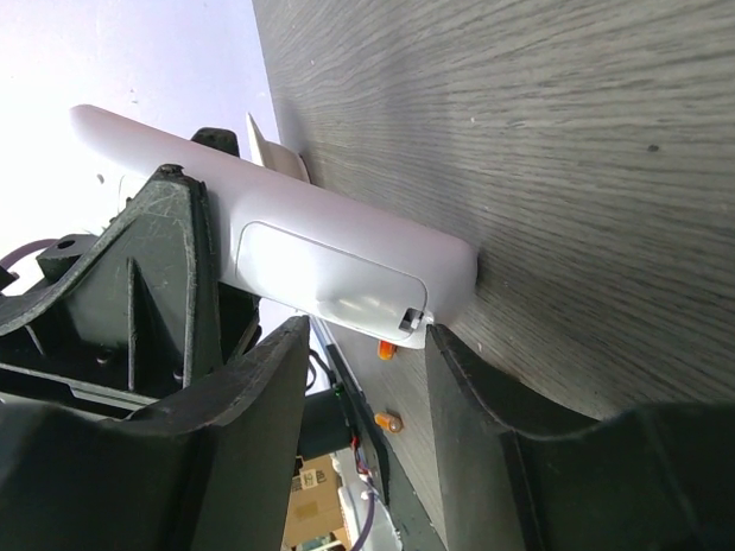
foreground pick, pixel x=697, y=320 vs the remote seen at x=290, y=239	pixel x=697, y=320
nearer item, pixel x=131, y=181 vs pixel x=610, y=143	pixel x=610, y=143
real distance pixel x=356, y=342 to the remote seen at x=290, y=239 (cm)	27.5
farther one between pixel x=26, y=86 and pixel x=669, y=198	pixel x=26, y=86
pixel x=61, y=52 camera distance (cm)	54.8
direct distance pixel x=131, y=181–pixel x=610, y=143 (cm)	12.7
estimated 3D distance, pixel x=669, y=198 to pixel x=697, y=320 (cm)	2.1
camera range to pixel x=356, y=342 (cm)	40.4
